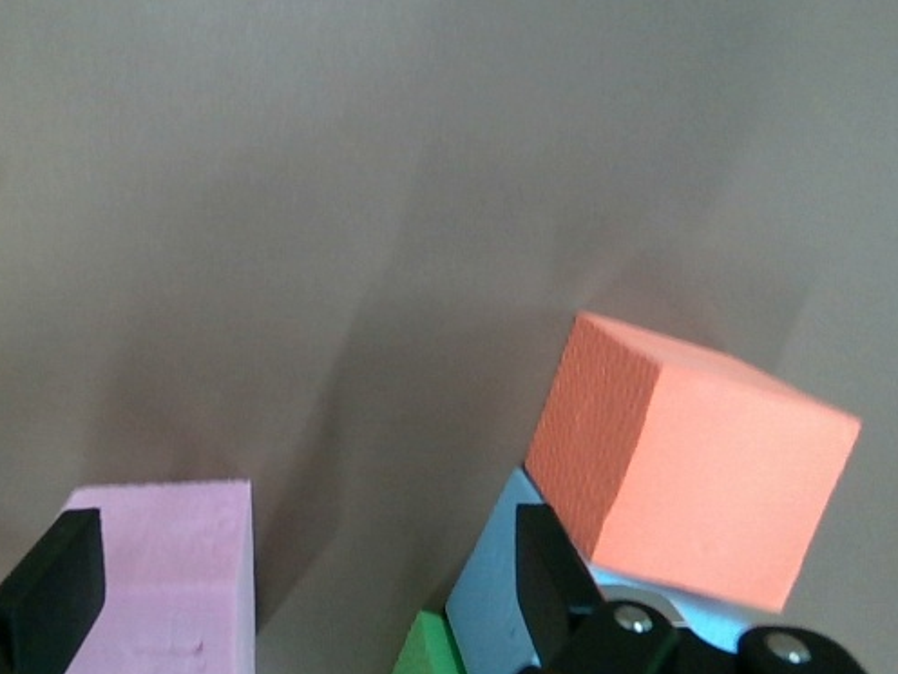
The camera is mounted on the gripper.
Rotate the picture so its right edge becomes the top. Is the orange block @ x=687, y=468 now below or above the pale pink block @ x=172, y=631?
above

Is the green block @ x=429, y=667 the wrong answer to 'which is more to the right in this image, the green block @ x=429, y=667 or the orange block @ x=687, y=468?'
yes

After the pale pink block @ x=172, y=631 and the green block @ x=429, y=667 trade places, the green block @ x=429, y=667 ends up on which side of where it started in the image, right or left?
left

